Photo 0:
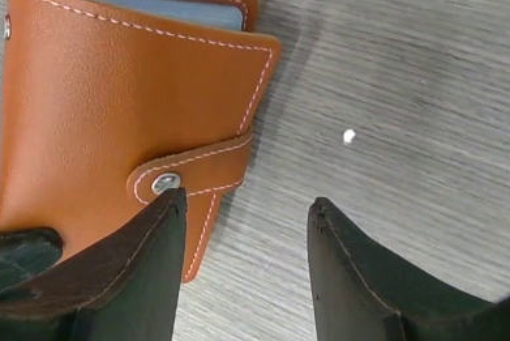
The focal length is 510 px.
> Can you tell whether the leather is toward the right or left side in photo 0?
left
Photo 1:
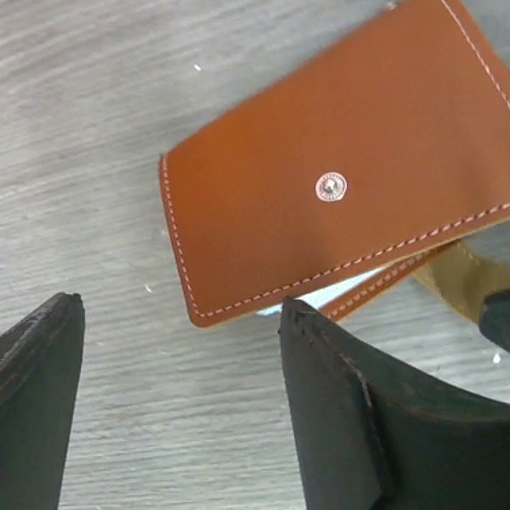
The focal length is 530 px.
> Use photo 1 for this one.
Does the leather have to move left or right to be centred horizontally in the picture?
left
